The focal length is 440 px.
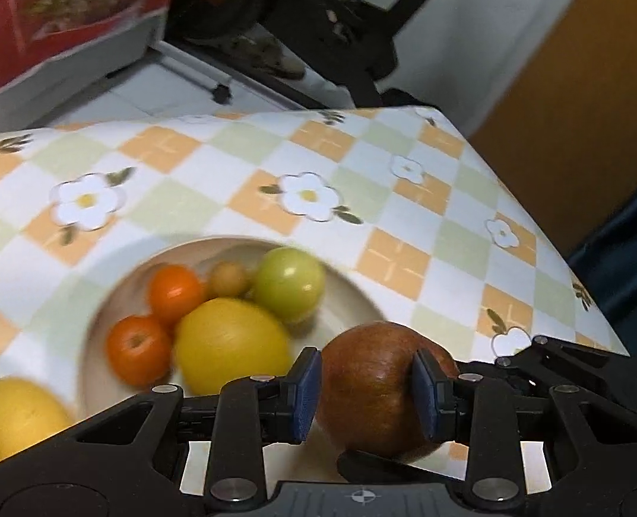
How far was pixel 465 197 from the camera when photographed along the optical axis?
0.443 m

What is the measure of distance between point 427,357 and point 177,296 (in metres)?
0.153

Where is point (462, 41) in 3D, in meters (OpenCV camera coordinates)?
(0.418, -0.652, 1.168)

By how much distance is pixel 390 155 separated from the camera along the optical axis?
447mm

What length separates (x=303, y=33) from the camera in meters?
1.094

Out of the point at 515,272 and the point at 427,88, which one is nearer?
the point at 515,272

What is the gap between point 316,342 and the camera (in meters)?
0.286

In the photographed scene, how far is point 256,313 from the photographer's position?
0.228 metres

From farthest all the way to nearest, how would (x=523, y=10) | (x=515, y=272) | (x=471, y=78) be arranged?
(x=471, y=78) → (x=523, y=10) → (x=515, y=272)

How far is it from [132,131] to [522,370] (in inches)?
13.81

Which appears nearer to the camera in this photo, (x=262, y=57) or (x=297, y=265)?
(x=297, y=265)

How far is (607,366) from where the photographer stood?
0.179 metres

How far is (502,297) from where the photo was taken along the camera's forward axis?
37.0 cm

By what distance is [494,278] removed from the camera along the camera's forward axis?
381 millimetres

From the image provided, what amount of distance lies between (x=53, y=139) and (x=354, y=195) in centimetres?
27.3

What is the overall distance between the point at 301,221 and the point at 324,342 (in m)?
0.107

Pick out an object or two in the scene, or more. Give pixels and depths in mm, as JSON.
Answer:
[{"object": "exercise bike", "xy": [351, 37], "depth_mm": 1032}, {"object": "plate", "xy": [94, 327], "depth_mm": 222}, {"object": "brown apple", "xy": [380, 393], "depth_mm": 149}]

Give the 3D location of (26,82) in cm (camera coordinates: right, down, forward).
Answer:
(-64.4, -37.2, 75.6)
